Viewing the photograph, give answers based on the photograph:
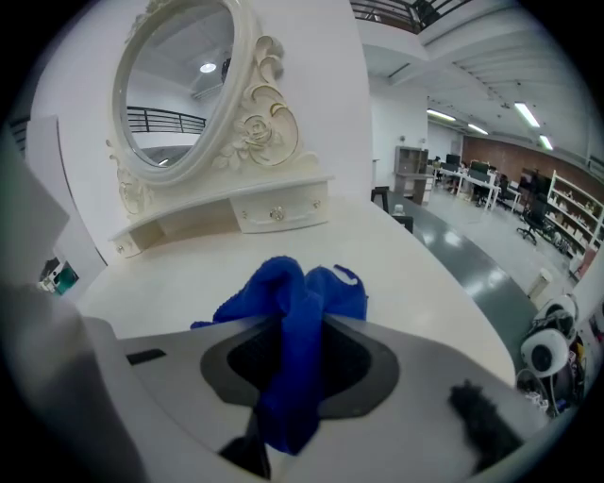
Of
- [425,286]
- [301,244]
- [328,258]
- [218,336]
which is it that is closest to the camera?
[218,336]

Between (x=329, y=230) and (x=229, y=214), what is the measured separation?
273mm

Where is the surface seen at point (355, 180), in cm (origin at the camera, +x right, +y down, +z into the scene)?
(13.7, -17.1, 35.6)

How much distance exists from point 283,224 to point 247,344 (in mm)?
203

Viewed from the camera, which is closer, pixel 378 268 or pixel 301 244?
pixel 378 268

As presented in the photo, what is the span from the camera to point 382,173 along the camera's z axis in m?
2.783

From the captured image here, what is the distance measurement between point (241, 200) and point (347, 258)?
0.635 ft

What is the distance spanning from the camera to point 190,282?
17.4 cm

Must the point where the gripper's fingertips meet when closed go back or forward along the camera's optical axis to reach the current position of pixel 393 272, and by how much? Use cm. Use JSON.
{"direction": "forward", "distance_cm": 4.1}

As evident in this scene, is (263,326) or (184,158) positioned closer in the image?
(263,326)

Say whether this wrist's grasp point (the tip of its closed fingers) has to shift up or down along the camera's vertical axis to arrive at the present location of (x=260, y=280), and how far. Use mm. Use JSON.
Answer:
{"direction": "up", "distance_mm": 26}

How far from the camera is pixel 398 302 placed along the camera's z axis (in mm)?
116

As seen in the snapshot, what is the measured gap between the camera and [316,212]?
24.3 cm

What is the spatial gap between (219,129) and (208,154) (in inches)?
2.46

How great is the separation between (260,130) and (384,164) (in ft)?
11.218

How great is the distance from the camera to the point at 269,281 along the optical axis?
101mm

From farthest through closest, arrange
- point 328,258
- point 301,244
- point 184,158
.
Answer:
point 184,158, point 301,244, point 328,258

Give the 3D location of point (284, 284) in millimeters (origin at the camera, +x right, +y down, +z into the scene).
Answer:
(-15, 30, 101)

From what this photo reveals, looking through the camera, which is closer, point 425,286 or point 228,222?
point 425,286

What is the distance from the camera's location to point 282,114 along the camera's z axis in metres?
0.230

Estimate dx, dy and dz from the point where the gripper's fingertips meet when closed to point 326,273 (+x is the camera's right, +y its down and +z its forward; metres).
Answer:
(0.025, -0.028, 0.011)

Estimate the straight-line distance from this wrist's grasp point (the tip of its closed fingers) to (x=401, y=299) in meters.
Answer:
0.102

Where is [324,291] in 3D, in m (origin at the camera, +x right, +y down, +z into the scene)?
(0.015, 0.038, 0.109)

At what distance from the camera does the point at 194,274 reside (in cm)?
18.8

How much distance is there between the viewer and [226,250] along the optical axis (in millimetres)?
233

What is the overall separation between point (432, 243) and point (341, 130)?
6.060 ft

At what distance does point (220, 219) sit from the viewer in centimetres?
35.8
